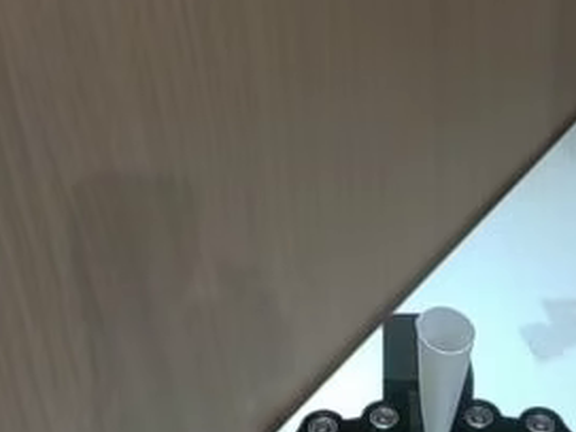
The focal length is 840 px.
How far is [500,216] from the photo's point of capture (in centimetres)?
68.1

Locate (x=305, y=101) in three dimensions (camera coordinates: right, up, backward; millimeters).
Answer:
(9, 59, -427)

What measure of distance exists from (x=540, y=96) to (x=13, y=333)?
515 millimetres

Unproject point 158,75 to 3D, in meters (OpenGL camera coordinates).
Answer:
(-0.051, 0.057, -0.342)

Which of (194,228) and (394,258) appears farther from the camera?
(394,258)

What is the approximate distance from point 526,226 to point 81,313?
0.417 metres

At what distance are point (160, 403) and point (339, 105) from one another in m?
0.177

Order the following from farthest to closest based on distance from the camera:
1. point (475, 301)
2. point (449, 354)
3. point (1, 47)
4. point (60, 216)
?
point (475, 301), point (60, 216), point (1, 47), point (449, 354)

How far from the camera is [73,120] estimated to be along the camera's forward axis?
31.7 cm

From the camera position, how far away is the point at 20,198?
311mm

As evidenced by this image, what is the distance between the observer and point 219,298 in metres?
0.430

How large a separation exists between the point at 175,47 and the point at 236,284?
0.140 metres

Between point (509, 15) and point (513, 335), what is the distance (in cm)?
23.0

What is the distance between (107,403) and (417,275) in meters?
0.289

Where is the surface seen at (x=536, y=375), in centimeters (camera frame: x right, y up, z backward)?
(15.9, -10.2, -52.8)

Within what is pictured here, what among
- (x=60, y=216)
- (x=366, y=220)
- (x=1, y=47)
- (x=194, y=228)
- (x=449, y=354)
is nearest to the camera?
(x=449, y=354)

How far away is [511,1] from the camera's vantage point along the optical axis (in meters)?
0.588

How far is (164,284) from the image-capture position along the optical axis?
391 millimetres

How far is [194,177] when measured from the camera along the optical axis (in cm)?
38.2

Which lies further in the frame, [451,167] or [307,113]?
[451,167]

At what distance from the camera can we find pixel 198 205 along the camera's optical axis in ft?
1.281

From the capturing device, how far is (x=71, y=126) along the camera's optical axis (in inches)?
12.48

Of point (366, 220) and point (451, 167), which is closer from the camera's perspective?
point (366, 220)
